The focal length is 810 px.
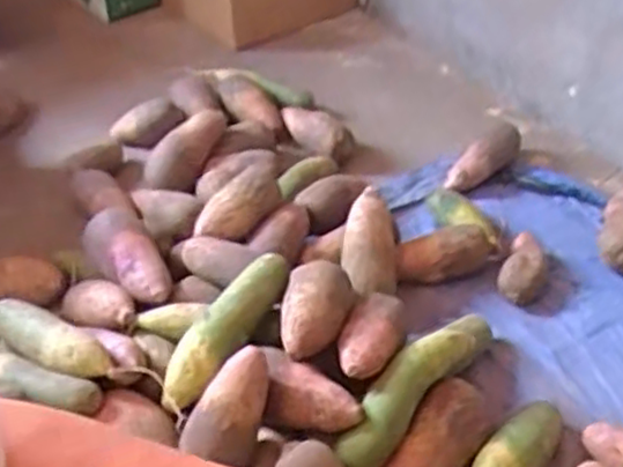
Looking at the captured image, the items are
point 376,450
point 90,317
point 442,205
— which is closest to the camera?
point 376,450

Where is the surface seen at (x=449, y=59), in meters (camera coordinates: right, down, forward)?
(0.267, -0.337, 1.563)

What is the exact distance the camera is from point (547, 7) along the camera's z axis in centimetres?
134.2

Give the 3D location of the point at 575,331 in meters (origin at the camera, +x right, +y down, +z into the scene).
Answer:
(0.351, 0.130, 1.066)

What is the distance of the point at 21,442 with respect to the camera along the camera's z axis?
1.146 ft

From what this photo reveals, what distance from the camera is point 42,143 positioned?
4.573ft

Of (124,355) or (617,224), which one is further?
(617,224)

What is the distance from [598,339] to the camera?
1.054 meters

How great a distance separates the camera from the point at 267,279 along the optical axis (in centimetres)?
94.7

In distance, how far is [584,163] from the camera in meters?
1.332

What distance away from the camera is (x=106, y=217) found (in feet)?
3.408

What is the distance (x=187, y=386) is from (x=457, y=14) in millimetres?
973

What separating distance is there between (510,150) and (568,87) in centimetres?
16.8

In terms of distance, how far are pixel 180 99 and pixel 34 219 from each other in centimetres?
31.6

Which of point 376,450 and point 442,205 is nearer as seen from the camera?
point 376,450

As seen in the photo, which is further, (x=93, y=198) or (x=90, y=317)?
(x=93, y=198)

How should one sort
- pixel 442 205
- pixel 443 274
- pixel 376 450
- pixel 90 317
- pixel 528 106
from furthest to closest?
pixel 528 106
pixel 442 205
pixel 443 274
pixel 90 317
pixel 376 450

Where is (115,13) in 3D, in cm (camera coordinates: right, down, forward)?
(-40.0, -44.9, 167.5)

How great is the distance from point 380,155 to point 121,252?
1.629ft

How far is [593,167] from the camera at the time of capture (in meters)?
1.326

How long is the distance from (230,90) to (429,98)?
0.391m

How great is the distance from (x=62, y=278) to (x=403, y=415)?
0.490 m

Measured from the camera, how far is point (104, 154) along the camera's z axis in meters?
1.287
